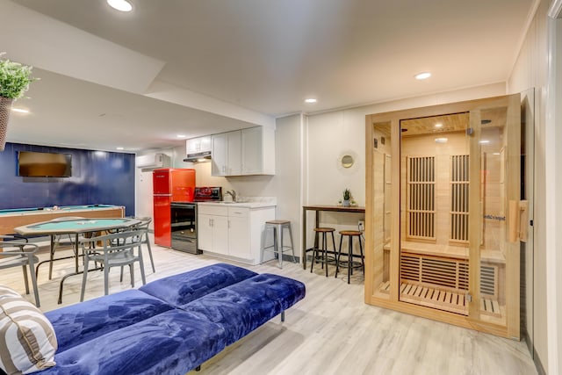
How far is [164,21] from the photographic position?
81.4 inches

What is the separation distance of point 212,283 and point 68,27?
7.63 feet

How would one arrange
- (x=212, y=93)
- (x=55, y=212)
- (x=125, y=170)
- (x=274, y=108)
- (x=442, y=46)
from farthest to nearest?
(x=125, y=170) > (x=55, y=212) > (x=274, y=108) > (x=212, y=93) > (x=442, y=46)

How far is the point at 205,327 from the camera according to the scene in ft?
5.59

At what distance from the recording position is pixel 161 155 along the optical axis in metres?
7.31

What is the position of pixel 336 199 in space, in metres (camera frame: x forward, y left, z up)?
(4.52, -0.90, -0.20)

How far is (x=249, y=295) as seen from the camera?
7.13ft

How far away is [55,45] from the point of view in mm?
2266

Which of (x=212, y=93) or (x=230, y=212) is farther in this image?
(x=230, y=212)

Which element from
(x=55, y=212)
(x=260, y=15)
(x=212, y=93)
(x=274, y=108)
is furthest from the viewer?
(x=55, y=212)

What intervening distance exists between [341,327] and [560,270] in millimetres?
1618

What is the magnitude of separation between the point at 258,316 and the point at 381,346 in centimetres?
106

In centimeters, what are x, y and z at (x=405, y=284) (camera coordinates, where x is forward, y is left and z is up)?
(350, -155, -122)

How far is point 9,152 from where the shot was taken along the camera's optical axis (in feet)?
21.0

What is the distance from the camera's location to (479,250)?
8.27ft

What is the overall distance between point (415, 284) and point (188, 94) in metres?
3.73

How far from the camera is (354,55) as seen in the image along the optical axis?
2646mm

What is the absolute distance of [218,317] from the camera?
184 cm

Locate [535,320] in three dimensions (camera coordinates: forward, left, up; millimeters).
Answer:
(2037, -1848, -964)

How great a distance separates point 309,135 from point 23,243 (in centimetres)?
402

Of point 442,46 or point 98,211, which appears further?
point 98,211

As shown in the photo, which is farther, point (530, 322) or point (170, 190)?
point (170, 190)

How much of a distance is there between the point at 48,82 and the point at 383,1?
3.11 meters
